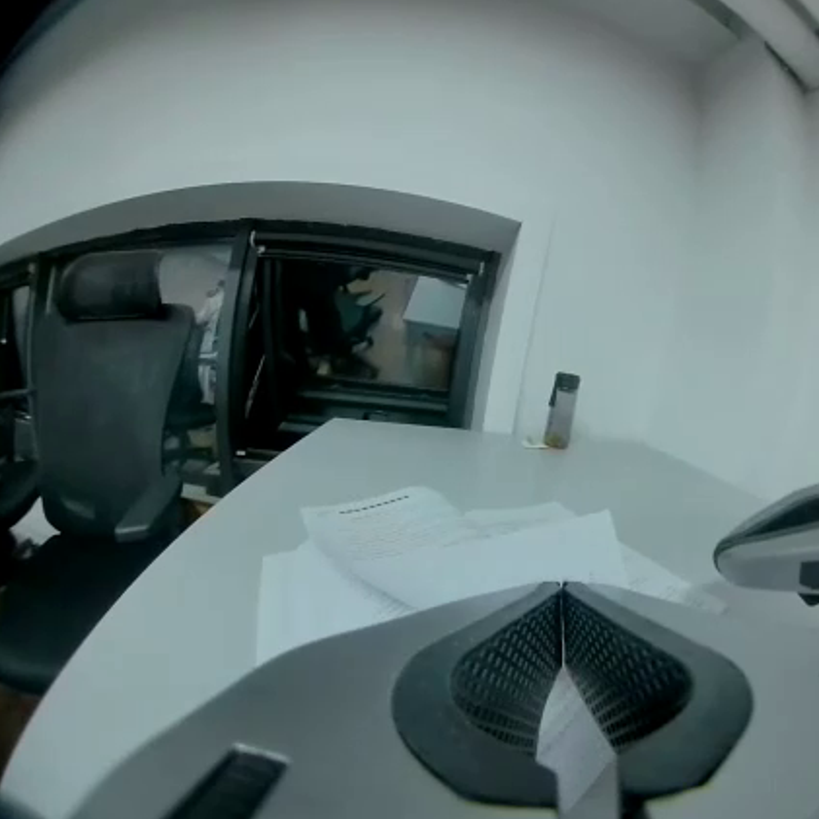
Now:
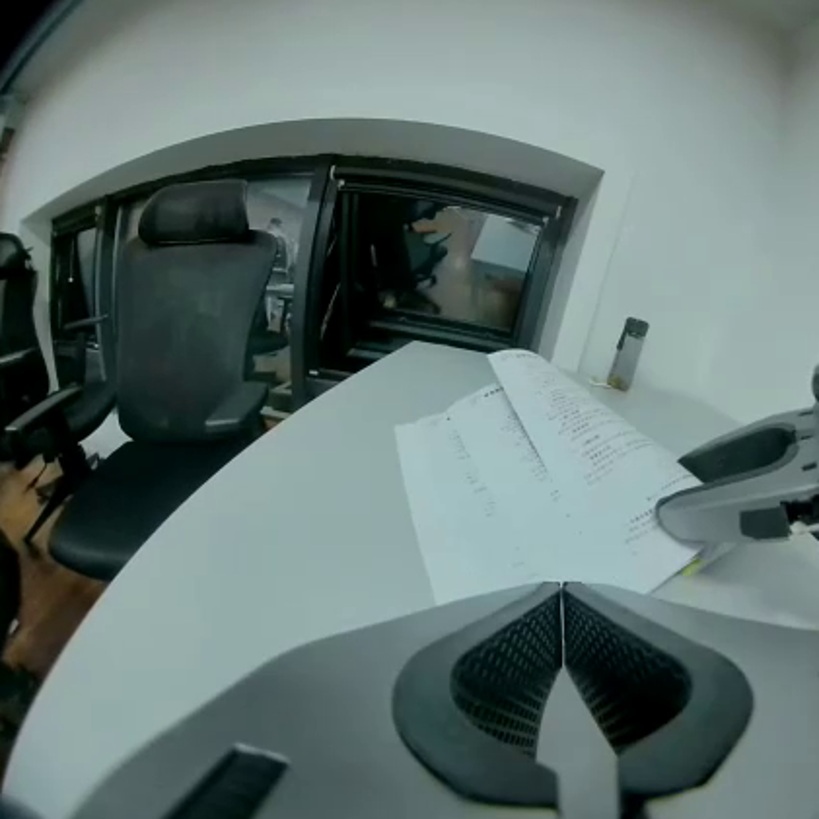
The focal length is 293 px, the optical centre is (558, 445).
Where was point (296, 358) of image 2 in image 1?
[222, 438]
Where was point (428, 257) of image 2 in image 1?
[361, 319]
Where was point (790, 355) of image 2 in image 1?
[729, 387]
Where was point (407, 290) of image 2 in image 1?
[342, 355]
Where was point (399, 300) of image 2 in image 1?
[334, 366]
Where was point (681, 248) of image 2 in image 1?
[607, 293]
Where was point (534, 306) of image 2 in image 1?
[464, 365]
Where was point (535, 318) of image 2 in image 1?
[467, 378]
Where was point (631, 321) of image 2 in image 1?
[561, 376]
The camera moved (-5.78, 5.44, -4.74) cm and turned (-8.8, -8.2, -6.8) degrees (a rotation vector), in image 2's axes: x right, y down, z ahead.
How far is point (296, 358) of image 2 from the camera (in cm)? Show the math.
Same point in image 1: (222, 438)
Lens distortion: too large to triangulate
Depth by eye ≈ 90.2 cm
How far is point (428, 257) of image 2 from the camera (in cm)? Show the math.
Same point in image 1: (361, 319)
Lens distortion: too large to triangulate
Depth by eye ≈ 130.9 cm
